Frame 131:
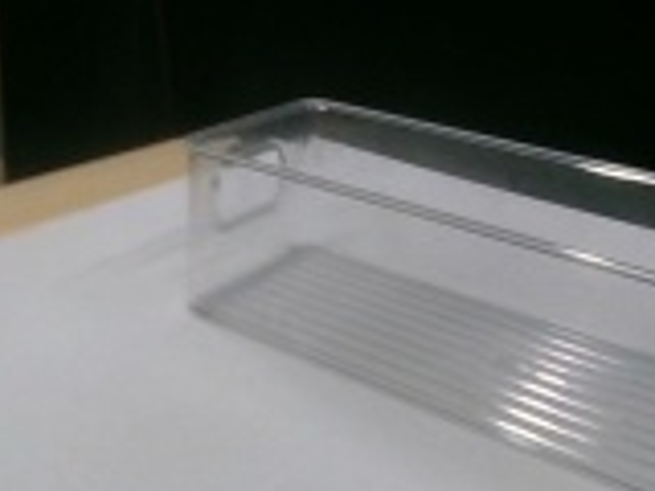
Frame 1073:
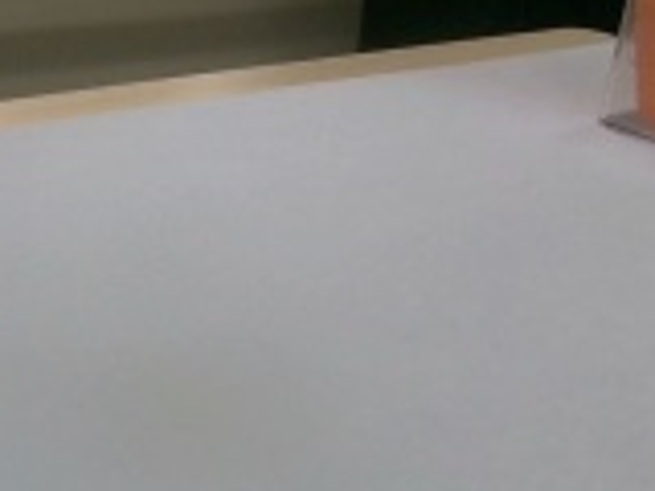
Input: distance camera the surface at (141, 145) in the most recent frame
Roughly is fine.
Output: 0.41 m, roughly.
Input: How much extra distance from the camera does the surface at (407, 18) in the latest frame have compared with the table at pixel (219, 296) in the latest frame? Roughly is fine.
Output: My estimate is 1.30 m.
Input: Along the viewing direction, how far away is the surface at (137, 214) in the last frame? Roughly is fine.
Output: 0.35 m.
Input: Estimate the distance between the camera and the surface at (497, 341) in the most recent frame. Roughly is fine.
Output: That's 0.29 m.
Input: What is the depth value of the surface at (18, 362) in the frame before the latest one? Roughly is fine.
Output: Depth: 0.32 m.
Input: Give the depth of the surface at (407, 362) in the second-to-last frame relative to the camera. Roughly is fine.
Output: Around 0.32 m.
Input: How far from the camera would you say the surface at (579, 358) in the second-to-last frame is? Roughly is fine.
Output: Roughly 0.29 m.
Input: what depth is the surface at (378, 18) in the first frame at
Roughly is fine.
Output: About 1.12 m.
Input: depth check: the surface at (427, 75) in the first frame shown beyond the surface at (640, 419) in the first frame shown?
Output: Yes.
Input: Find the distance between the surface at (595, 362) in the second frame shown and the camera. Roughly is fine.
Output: Estimated at 0.29 m.
